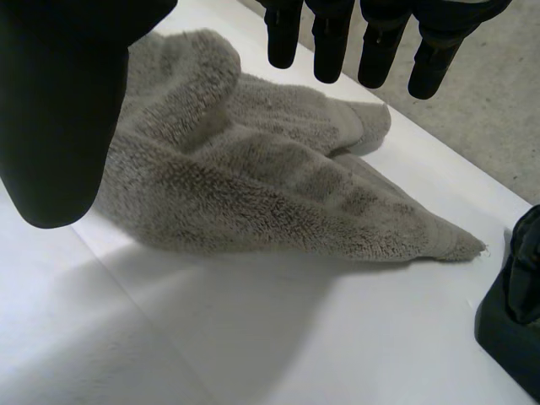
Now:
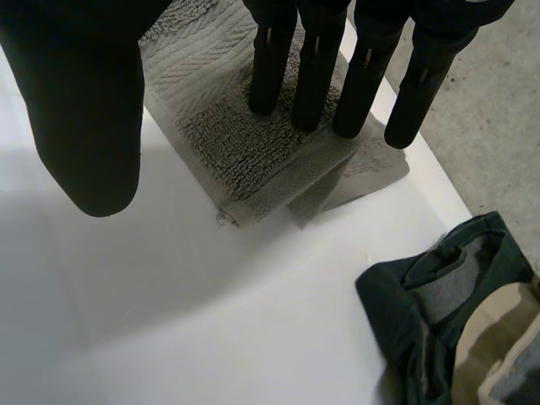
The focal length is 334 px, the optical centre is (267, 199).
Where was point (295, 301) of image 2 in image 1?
[443, 390]
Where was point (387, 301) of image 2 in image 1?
[516, 348]
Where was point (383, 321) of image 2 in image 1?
[523, 370]
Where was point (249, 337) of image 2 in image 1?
out of view
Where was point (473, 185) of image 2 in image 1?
[498, 160]
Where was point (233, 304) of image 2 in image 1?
out of view
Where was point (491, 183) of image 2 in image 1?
[515, 153]
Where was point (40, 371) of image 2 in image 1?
out of view
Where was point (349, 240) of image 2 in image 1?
[447, 296]
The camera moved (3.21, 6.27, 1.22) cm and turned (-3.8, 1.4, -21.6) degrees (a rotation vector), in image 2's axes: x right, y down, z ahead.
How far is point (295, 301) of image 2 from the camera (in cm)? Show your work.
Match in image 1: (443, 390)
Lens distortion: small
With the camera's turn undone = (443, 390) rotated by (3.8, -1.4, 21.6) degrees = (352, 407)
Shift in y = 407 - 301 = 106 px
Pixels from centre = 407 - 199 = 208 px
Depth = (focal length * move down - pixels from centre * move ahead) / shift = (334 * 6.27 - 208 * 1.22) / 106 = (2094.18 - 253.76) / 106 = 1840.42 / 106 = 17.4 cm
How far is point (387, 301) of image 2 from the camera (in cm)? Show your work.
Match in image 1: (516, 348)
Lens distortion: small
With the camera's turn undone = (516, 348) rotated by (3.8, -1.4, 21.6) degrees = (431, 395)
Shift in y = 395 - 301 = 94 px
Pixels from centre = 395 - 199 = 196 px
Depth = (focal length * move down - pixels from centre * move ahead) / shift = (334 * 6.27 - 196 * 1.22) / 94 = (2094.18 - 239.12) / 94 = 1855.06 / 94 = 19.7 cm
